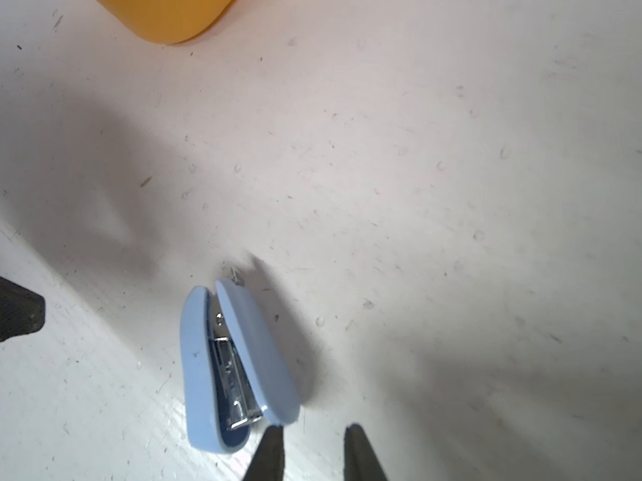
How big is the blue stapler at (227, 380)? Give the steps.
True span ≈ 5.5 cm
Opposite edges: (189, 294), (249, 430)
Span in the image = sqrt((249 - 189)^2 + (430 - 294)^2) = 149 px
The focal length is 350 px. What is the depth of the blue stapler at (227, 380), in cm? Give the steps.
Distance = focal length * true span / span in the image = 350 * 5.5 / 149 = 12.9 cm
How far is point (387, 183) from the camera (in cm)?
15.1
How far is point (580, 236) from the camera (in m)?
0.13
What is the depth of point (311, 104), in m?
0.17
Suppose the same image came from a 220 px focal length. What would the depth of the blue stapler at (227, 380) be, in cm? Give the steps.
Distance = focal length * true span / span in the image = 220 * 5.5 / 149 = 8.1 cm
